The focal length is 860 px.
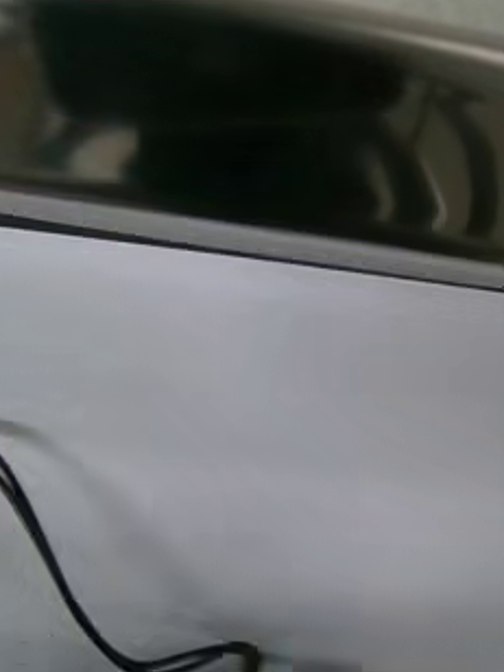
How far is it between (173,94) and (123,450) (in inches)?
2.03

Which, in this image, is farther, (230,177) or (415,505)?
(415,505)

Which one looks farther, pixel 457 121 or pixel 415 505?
pixel 415 505

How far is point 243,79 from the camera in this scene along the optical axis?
4.6 cm

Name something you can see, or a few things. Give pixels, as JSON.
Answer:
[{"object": "thin black cable", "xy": [53, 570]}]

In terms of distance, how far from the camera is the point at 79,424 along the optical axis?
88mm

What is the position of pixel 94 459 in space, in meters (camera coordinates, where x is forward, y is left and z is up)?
(0.090, 0.016, -0.013)

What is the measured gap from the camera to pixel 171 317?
8.3 centimetres

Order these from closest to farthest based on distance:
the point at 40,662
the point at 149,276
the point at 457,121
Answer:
the point at 457,121 → the point at 149,276 → the point at 40,662

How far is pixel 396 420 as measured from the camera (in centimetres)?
8.9

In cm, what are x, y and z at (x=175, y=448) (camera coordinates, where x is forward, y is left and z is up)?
(9.0, 0.8, -1.2)

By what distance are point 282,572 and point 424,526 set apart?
0.017 metres

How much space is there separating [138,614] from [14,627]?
1.5cm

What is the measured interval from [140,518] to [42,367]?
0.068 feet

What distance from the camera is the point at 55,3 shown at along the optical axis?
0.044 m

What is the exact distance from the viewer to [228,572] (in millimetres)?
98

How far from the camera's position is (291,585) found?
9.9 cm

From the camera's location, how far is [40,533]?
94 millimetres
